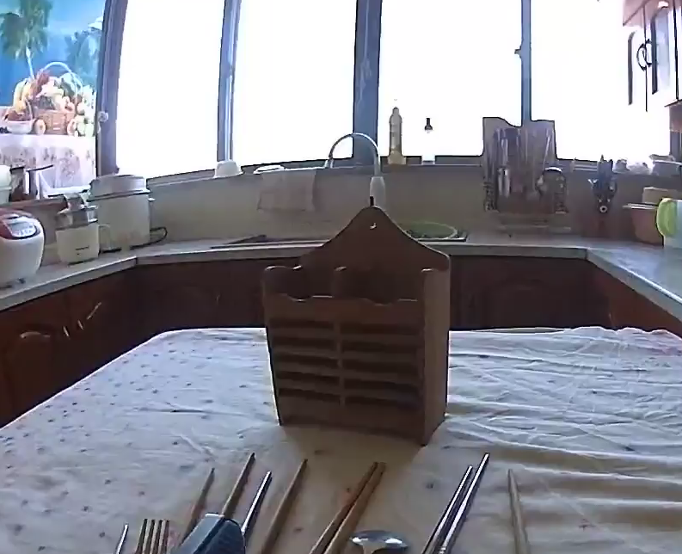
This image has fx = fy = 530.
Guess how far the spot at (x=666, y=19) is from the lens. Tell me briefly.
Roughly 4.3 feet.

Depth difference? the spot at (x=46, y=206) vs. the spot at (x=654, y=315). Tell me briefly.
Around 3.7 feet deeper.

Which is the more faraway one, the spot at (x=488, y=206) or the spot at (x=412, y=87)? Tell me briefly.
That would be the spot at (x=412, y=87).

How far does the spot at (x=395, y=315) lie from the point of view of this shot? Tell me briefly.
I'd say 1.3 feet.

